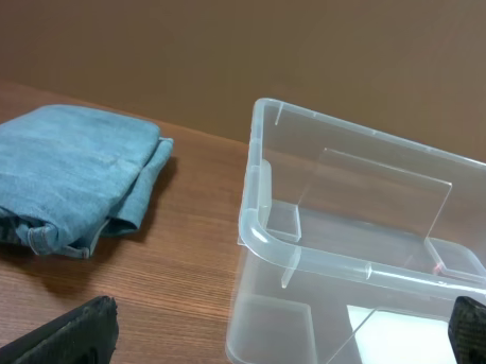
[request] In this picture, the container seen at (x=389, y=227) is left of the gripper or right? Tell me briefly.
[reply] Right, that's it.
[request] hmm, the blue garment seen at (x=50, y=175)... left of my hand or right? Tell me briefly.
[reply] Left.
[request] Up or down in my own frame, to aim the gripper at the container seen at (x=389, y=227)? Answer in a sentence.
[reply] In the gripper frame, the vertical direction toward the container seen at (x=389, y=227) is down.
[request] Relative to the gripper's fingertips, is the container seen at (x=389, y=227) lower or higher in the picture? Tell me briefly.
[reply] In the picture, the container seen at (x=389, y=227) appears higher than the gripper's fingertips.
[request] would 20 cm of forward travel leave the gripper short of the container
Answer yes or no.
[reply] yes
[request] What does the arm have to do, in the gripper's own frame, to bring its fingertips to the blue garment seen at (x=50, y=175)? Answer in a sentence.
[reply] It's 21.3 cm left, 5.0 cm down and 21.1 cm forward.
